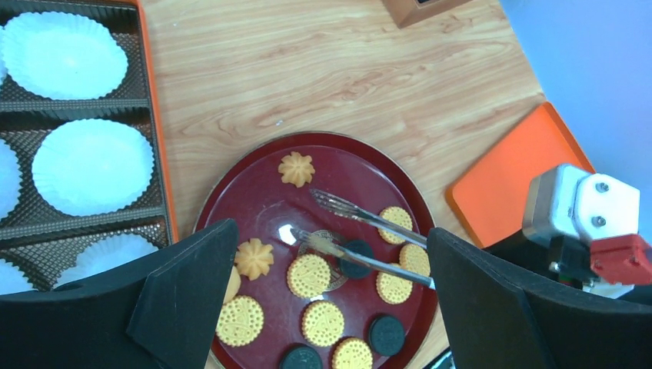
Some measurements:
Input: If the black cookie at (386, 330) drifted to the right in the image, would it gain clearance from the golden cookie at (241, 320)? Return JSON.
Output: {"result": "yes"}
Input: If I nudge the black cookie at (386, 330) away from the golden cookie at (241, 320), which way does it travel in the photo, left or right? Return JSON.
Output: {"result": "right"}
